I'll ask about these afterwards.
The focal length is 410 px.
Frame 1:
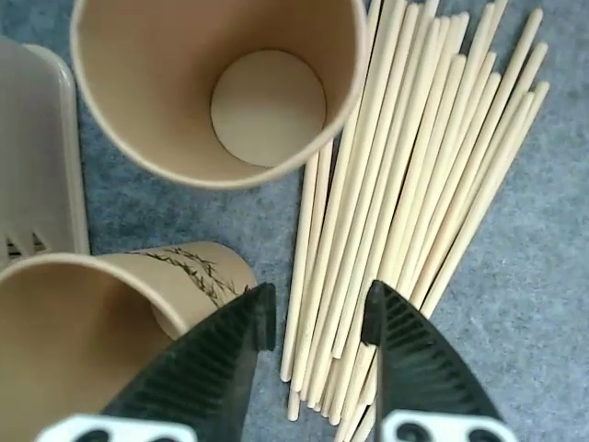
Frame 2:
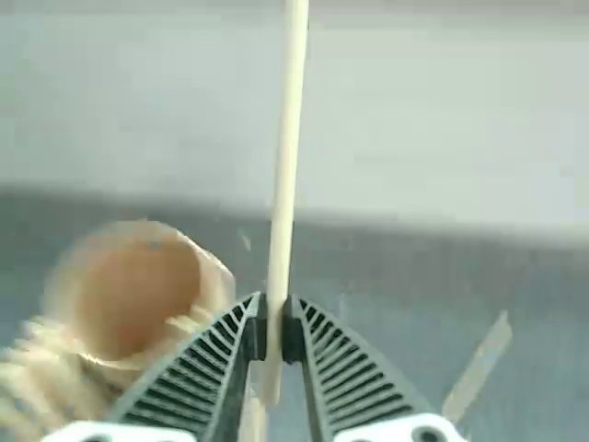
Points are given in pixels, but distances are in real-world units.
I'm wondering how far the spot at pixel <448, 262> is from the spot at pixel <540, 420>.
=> 16.4 cm.
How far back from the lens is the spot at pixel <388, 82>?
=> 40.3 cm.
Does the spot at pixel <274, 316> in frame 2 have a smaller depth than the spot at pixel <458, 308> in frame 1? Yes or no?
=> Yes.
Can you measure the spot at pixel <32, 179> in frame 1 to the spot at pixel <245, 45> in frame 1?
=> 10.0 cm.
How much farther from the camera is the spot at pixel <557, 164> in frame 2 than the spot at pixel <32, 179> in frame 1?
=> 27.8 cm.
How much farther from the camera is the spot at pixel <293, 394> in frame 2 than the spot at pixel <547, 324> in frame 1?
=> 13.6 cm.
